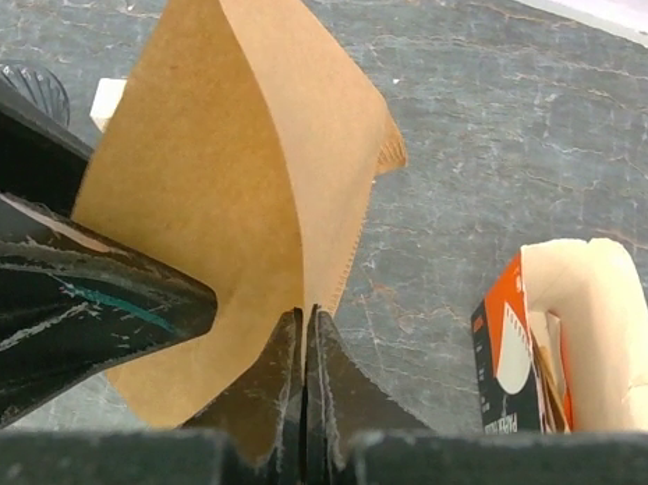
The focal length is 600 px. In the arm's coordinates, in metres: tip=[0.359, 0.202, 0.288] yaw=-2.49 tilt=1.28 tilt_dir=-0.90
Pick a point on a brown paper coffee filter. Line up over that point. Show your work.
Brown paper coffee filter: at (252, 138)
Spot straight below the gripper: (307, 323)
Error right in the picture ≈ -0.009 m
Error up in the picture ≈ 0.029 m
Picture right, in the arm's axes = (cos(yaw), sin(yaw)) = (cos(-2.49), sin(-2.49)) = (-0.795, -0.606)
Picture up, in the arm's axes = (-sin(yaw), cos(yaw)) = (0.606, -0.795)
Move = error right × picture right + error up × picture up = -0.009 × (-0.795, -0.606) + 0.029 × (0.606, -0.795) = (0.025, -0.018) m
Goal = tip + move = (0.359, 0.202) + (0.025, -0.018) = (0.384, 0.184) m
Length of the move = √(0.025² + (-0.018)²) = 0.031 m
Lined up already (within 0.02 m)? 0.031 ≥ 0.02, so no
